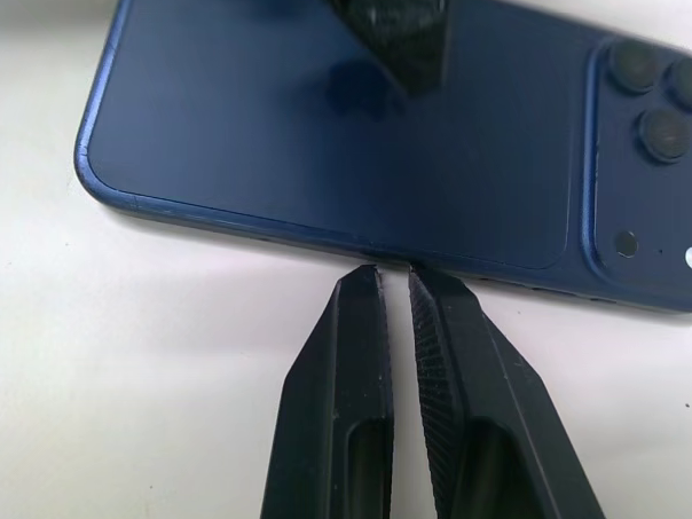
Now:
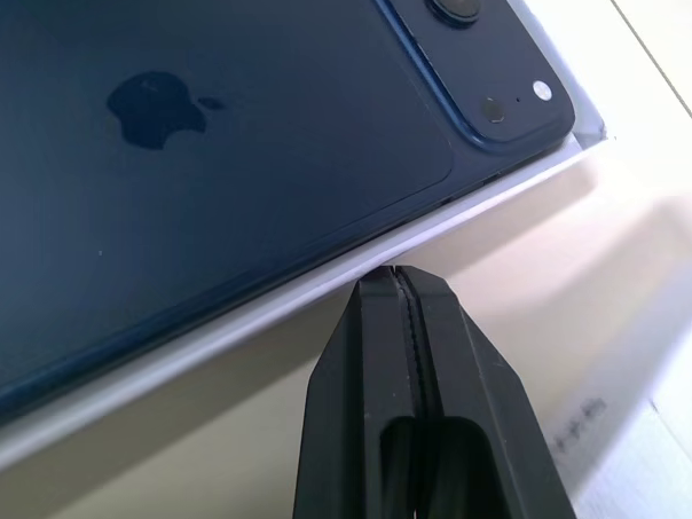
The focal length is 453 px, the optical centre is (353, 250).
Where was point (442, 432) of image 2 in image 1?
on the gripper
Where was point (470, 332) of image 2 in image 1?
on the gripper
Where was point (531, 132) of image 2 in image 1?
moved
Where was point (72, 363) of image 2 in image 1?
on the gripper
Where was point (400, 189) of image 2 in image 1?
moved
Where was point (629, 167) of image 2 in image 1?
out of view
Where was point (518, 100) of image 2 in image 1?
moved
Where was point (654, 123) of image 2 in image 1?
out of view
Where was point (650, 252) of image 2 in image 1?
out of view
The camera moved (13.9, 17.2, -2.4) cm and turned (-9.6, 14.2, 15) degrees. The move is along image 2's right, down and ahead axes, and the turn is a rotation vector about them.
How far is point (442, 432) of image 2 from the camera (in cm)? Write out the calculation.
Same point in image 1: it moves with the camera, so can't triangulate
Depth by eye ≈ 5.9 cm
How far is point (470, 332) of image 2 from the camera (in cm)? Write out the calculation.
Same point in image 1: it moves with the camera, so can't triangulate
Depth by eye ≈ 7.1 cm
